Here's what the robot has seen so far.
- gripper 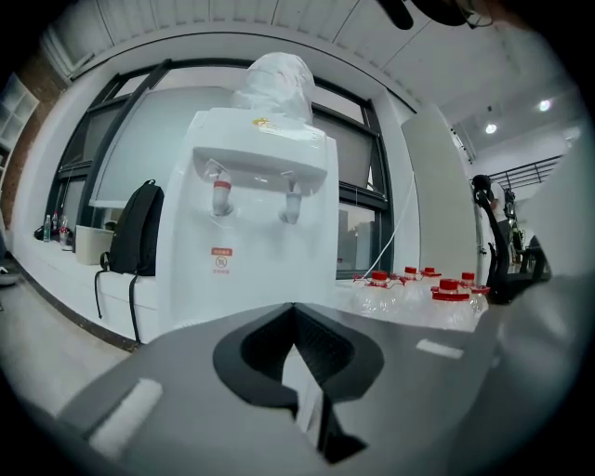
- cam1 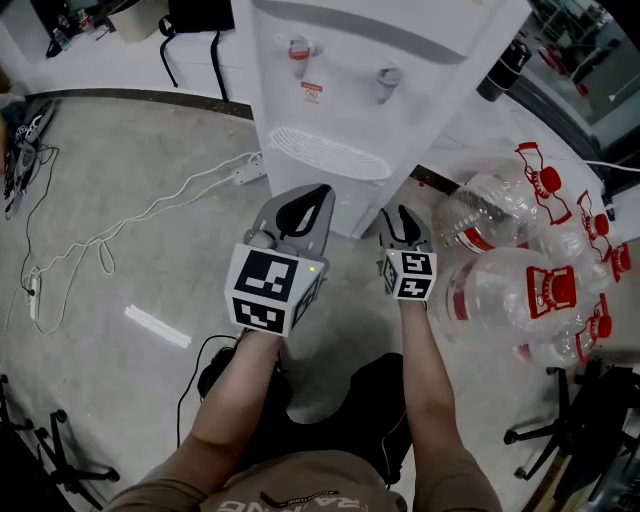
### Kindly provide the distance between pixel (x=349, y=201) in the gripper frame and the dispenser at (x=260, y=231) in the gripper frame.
102 cm

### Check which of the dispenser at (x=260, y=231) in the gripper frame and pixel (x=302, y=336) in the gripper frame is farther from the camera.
The dispenser at (x=260, y=231) in the gripper frame

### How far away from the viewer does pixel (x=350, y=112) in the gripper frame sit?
131 cm

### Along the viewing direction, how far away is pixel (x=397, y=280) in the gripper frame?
49 cm

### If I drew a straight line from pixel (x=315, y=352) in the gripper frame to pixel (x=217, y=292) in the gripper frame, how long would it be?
20 cm

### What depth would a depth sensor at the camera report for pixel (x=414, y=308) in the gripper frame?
51 cm

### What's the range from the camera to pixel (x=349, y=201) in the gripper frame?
108 cm

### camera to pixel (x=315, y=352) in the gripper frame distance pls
7 cm

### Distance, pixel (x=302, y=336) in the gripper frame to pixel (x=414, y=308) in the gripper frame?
77 cm

